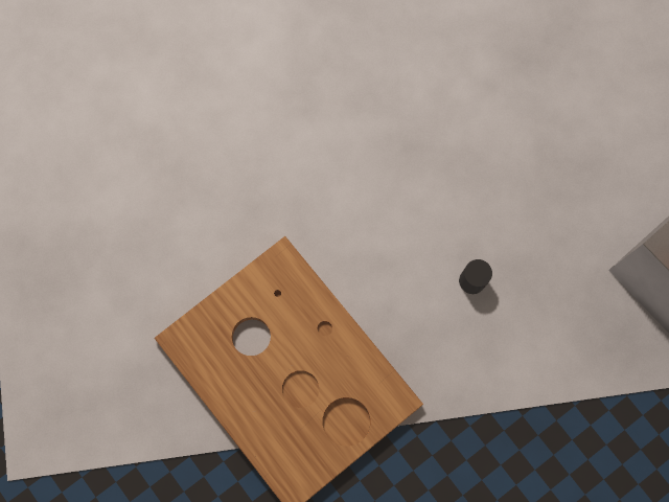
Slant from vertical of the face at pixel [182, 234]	90 degrees
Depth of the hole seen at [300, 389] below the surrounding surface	3 mm
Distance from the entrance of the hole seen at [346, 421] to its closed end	6 mm
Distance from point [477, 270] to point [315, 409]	129 mm
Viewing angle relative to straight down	13 degrees
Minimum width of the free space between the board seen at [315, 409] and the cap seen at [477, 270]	66 mm
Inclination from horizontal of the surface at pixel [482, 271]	0 degrees
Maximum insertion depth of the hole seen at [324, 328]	4 mm
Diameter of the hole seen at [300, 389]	23 mm
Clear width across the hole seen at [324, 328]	9 mm
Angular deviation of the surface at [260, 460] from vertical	90 degrees
